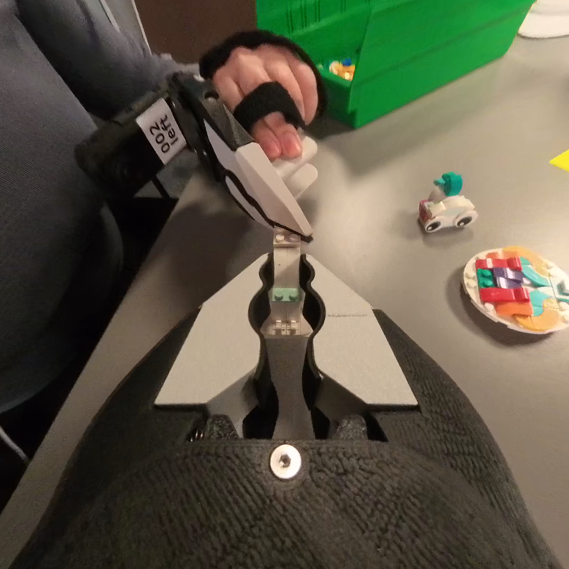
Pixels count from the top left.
nearest pick (the point at (258, 87), the point at (146, 215)) ... The point at (258, 87)
the point at (43, 306) compared to the point at (173, 371), nearer ... The point at (173, 371)
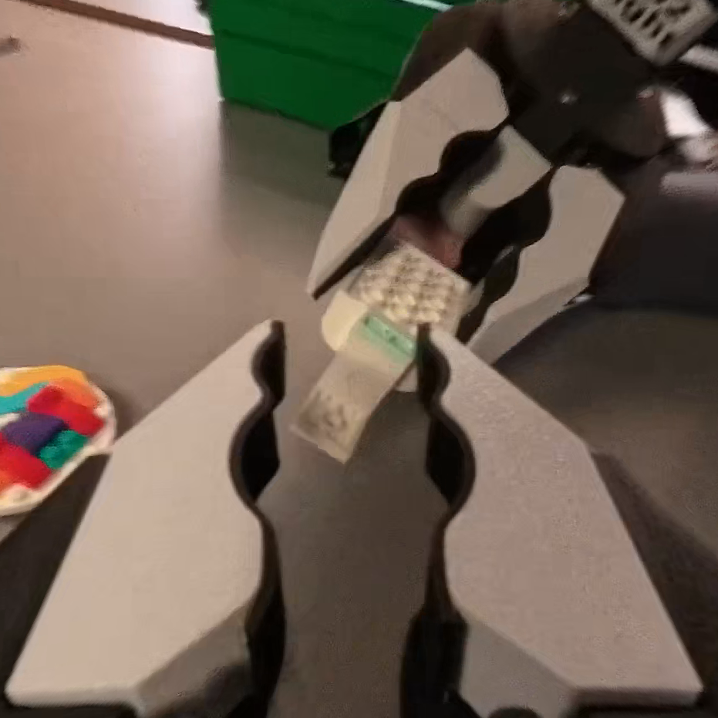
nearest pick (the point at (564, 348), the point at (616, 571)) ... The point at (616, 571)
the point at (419, 625) compared to the point at (571, 504), nearer ... The point at (571, 504)
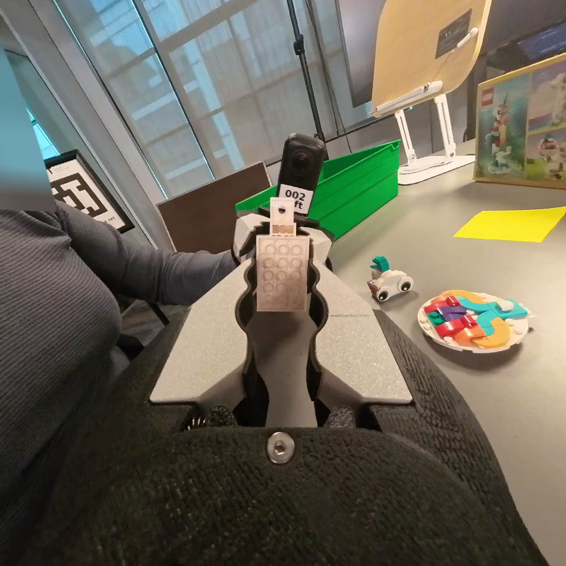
nearest pick (the point at (172, 131), the point at (438, 331)) ... The point at (438, 331)
the point at (69, 299) compared to the point at (489, 63), nearer ... The point at (69, 299)
